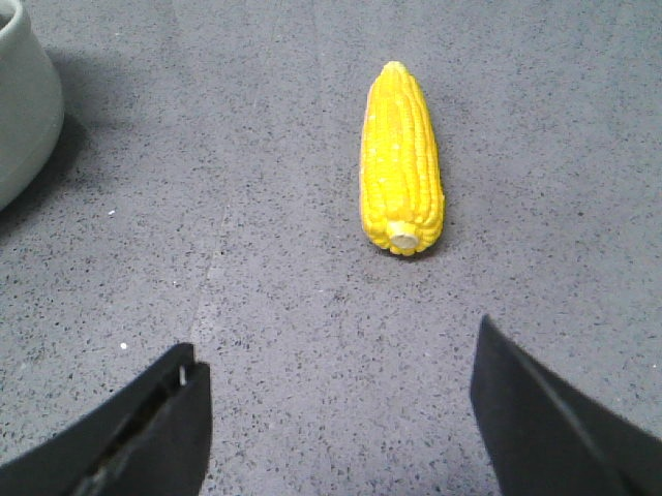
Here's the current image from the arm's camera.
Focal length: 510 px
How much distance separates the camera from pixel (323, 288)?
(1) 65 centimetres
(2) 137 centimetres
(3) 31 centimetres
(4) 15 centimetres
(3)
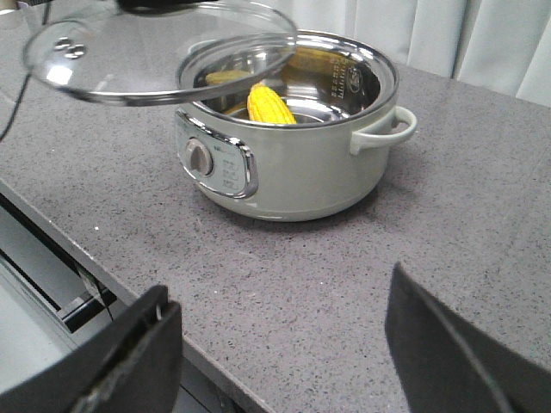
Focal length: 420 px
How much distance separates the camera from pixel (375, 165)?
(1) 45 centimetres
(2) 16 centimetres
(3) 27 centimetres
(1)
